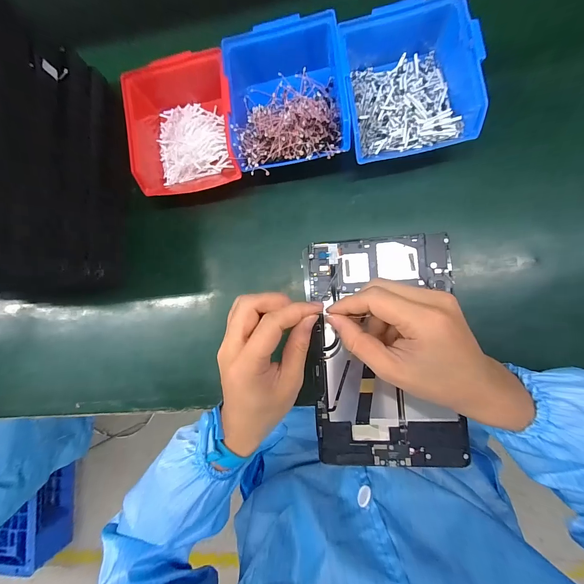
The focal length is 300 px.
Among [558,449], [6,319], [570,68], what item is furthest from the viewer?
[6,319]

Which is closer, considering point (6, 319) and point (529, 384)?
point (529, 384)

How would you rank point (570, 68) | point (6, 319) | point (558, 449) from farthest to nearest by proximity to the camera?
point (6, 319) > point (570, 68) > point (558, 449)

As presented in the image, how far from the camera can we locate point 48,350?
396 mm

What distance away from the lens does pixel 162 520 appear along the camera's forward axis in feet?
0.865

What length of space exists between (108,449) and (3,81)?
1451 mm

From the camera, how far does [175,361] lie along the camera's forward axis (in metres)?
0.371

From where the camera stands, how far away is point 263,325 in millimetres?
227

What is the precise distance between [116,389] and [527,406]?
433mm

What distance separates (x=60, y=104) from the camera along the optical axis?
0.952ft

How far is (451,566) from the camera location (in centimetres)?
23.7

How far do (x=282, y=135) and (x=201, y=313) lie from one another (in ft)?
0.733

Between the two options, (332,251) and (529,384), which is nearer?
(529,384)

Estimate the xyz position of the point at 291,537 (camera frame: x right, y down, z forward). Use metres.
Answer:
(-0.001, 0.252, 0.304)

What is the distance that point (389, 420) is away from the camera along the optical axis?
315 millimetres

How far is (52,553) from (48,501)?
0.176 meters

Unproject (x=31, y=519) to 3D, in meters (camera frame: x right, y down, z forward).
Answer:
(-0.903, 0.790, 1.027)

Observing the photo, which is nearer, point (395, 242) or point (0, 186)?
point (0, 186)

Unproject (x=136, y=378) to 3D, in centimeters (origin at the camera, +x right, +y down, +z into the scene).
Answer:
(-19.7, 11.0, 37.5)

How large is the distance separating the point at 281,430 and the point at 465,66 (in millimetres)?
514

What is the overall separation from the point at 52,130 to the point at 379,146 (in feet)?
1.069

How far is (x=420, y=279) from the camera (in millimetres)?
318

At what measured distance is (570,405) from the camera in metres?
0.222
